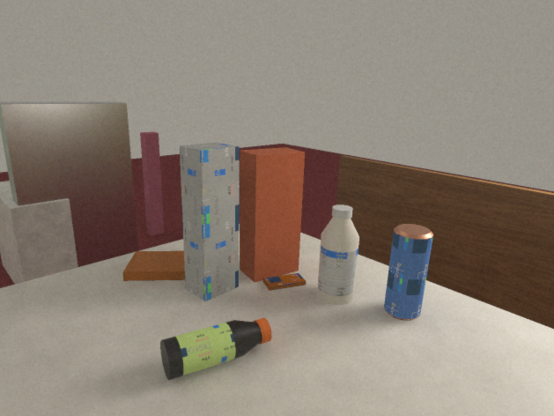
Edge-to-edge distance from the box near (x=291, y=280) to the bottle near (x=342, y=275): 2.6 cm
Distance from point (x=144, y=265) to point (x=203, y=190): 21.6 cm
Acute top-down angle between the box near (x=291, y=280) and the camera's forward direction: 69°
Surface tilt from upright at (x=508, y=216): 0°
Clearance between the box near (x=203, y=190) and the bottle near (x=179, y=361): 11.1 cm
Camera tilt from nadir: 73°
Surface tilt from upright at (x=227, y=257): 0°
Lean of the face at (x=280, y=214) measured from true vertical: 0°
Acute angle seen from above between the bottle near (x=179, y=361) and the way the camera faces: 61°
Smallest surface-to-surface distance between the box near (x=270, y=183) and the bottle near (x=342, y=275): 7.1 cm
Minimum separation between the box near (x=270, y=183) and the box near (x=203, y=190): 3.0 cm
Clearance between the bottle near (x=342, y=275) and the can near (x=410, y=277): 4.9 cm
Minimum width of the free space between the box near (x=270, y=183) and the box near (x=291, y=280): 0.5 cm
